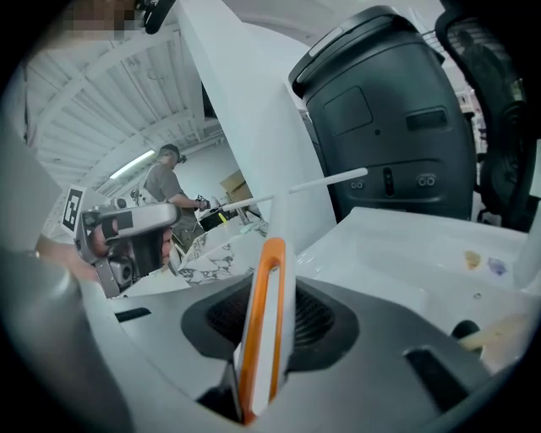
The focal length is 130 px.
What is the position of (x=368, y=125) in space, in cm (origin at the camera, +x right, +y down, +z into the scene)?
(28.8, -26.1, 27.5)

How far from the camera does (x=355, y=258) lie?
252 millimetres

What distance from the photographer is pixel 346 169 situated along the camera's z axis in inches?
16.61

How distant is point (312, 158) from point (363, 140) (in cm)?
18.1

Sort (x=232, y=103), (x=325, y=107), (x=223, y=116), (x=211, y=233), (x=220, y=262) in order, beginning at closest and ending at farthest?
(x=232, y=103)
(x=325, y=107)
(x=223, y=116)
(x=220, y=262)
(x=211, y=233)

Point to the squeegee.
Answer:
[264,322]

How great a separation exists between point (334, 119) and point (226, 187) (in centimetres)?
148.4

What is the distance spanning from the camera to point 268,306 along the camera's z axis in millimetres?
218

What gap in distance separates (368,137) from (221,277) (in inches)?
30.17

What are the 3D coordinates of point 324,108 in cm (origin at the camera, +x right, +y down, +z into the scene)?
(18.8, -37.4, 35.6)

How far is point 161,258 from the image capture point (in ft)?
0.488

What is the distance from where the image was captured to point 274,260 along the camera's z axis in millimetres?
94

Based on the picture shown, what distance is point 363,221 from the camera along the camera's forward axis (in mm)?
300

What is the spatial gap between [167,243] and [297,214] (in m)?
0.376

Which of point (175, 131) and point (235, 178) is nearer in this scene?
point (235, 178)

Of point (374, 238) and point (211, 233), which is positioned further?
point (211, 233)

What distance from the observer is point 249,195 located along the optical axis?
1.659 metres

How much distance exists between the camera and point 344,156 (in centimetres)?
39.9
